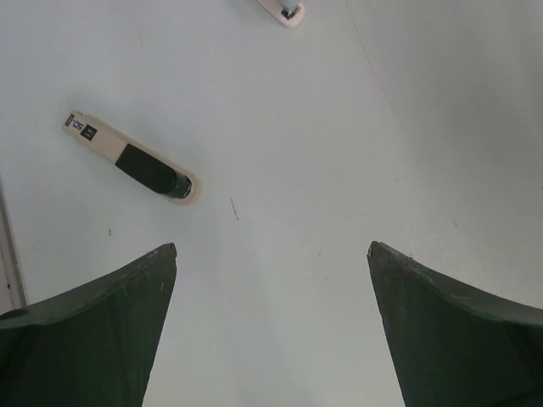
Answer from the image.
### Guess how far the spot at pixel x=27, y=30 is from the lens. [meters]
It's roughly 0.364 meters from the lens.

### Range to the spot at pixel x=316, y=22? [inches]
Estimated at 14.2 inches.

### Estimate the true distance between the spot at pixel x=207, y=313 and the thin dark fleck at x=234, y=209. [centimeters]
Around 11.4 centimeters.

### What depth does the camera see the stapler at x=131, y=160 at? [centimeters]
Roughly 31.9 centimeters from the viewpoint.

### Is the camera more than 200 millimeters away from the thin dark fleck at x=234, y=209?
Yes

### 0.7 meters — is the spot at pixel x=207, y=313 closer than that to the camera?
Yes

